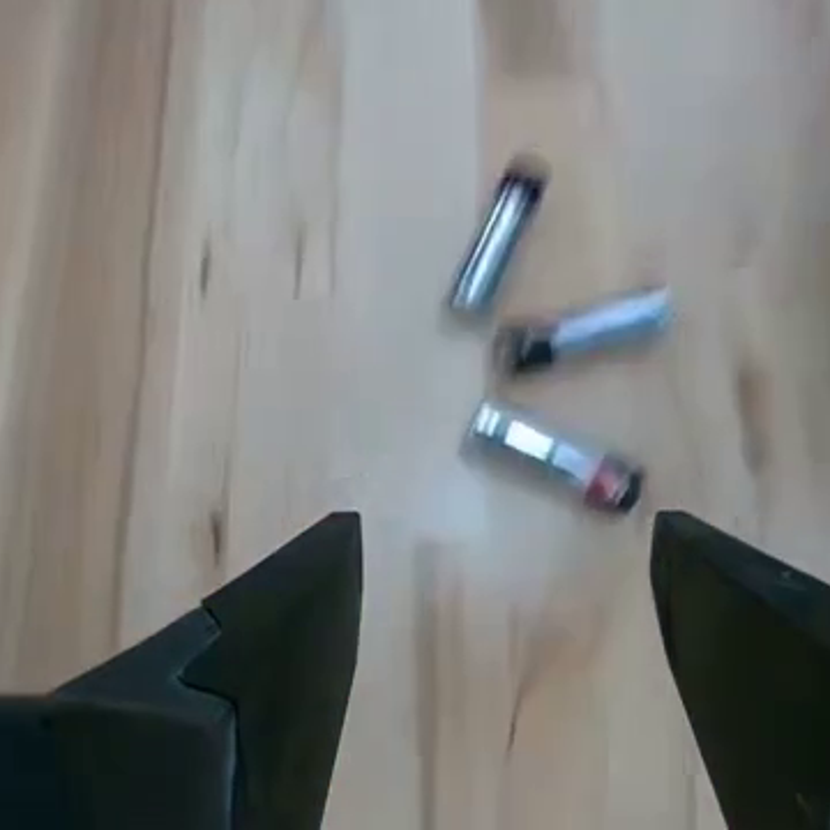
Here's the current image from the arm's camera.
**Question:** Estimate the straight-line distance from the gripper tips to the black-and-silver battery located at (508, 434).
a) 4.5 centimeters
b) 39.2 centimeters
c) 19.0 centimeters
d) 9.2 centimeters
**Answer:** d

